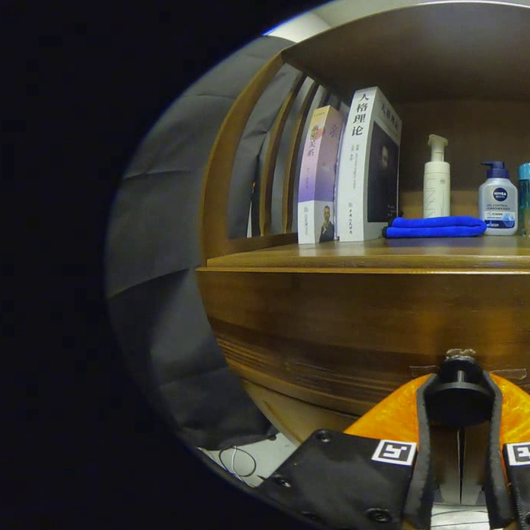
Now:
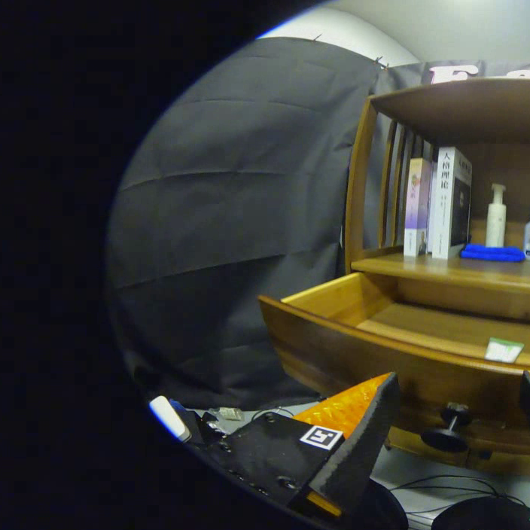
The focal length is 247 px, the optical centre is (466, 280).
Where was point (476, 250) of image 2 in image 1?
[409, 224]
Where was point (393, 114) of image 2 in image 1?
[303, 65]
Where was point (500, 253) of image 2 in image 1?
[446, 225]
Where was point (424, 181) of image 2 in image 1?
[329, 134]
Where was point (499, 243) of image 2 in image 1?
[443, 213]
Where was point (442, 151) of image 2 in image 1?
[358, 94]
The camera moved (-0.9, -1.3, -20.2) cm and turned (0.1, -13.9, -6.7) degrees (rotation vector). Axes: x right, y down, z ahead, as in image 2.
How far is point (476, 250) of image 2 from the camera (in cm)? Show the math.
Same point in image 1: (409, 224)
Lens distortion: too large to triangulate
Estimated depth ≈ 53.2 cm
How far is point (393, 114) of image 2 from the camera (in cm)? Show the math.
Same point in image 1: (303, 65)
Lens distortion: too large to triangulate
Estimated depth ≈ 42.1 cm
